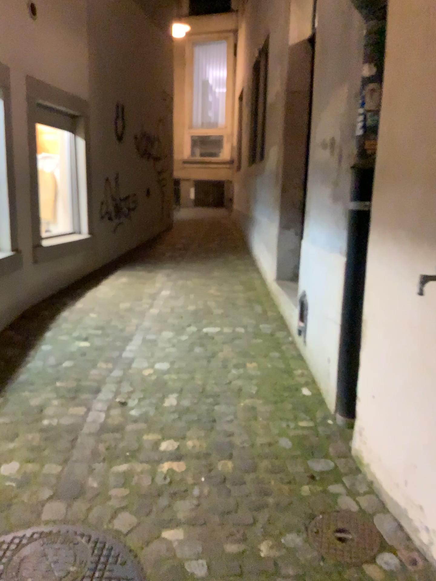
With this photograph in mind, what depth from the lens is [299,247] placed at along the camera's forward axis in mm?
4156

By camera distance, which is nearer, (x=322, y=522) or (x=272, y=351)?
(x=322, y=522)

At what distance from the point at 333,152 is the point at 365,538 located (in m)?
1.79

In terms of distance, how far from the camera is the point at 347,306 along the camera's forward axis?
2.38 metres

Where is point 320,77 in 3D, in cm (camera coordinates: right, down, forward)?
(57, -115, 271)

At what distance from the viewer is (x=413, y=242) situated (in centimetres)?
165

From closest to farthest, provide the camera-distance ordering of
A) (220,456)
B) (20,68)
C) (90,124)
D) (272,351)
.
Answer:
1. (220,456)
2. (272,351)
3. (20,68)
4. (90,124)

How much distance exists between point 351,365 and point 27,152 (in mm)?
2776

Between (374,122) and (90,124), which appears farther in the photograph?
(90,124)

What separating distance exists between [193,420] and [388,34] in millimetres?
1849

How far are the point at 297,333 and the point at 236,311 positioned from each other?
0.72 meters

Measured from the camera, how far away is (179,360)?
3.06 metres

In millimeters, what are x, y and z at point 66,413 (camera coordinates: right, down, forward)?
(-753, 642, 2434)

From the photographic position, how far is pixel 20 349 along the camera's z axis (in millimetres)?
3150

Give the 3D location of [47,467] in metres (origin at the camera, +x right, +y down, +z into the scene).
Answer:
(-0.70, 0.76, 2.03)

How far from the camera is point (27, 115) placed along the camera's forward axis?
11.9 ft

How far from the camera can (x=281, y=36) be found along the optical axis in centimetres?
484

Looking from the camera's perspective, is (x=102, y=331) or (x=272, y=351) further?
(x=102, y=331)

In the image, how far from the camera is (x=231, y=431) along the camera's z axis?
2.31 meters

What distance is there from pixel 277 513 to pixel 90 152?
12.9 feet

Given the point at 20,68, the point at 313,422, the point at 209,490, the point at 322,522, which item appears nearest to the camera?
the point at 322,522

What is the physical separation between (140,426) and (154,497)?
50cm

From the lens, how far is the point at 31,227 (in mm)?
3797
